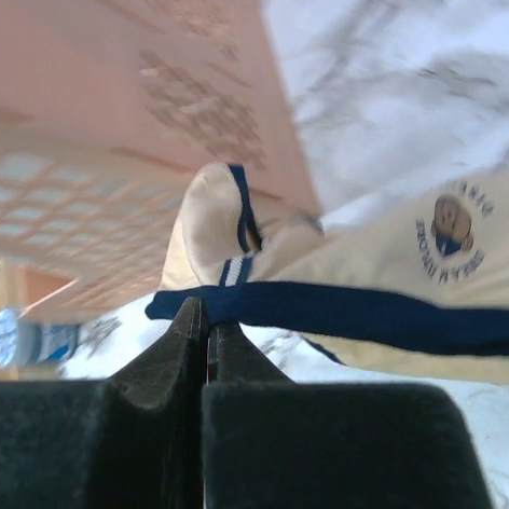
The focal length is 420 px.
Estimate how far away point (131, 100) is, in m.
0.18
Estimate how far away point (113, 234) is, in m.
0.25
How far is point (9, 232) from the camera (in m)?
0.22
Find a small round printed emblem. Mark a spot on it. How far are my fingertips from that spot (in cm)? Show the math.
Where the fingertips would meet: at (212, 308), depth: about 14.9 cm
Small round printed emblem: at (449, 220), depth: about 20.6 cm
Ahead = object depth - fingertip depth = 20.6 - 14.9 = 5.7 cm
Right of the fingertips: about 11.4 cm
Down from the fingertips: about -3.5 cm
Straight-line distance = sqrt(ahead^2 + right^2 + down^2) = sqrt(5.7^2 + 11.4^2 + (-3.5)^2) = 13.2 cm
